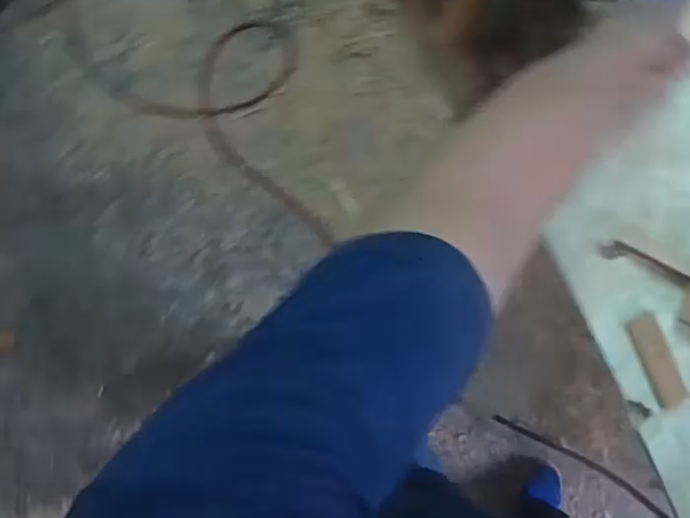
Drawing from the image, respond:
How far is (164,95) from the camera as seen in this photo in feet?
4.92

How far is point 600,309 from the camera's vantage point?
0.52 m

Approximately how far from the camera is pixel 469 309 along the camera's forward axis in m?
0.27

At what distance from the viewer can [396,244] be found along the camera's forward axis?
275 millimetres

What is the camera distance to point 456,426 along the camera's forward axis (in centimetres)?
132.7

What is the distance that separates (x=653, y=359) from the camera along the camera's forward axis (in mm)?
505

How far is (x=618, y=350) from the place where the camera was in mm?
515

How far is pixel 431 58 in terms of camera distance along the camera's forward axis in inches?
54.46

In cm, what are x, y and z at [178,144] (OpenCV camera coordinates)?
(-42.7, -27.7, 149.4)

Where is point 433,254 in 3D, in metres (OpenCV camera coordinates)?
(0.039, -0.002, 0.271)

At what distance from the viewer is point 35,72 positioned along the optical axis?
1526mm
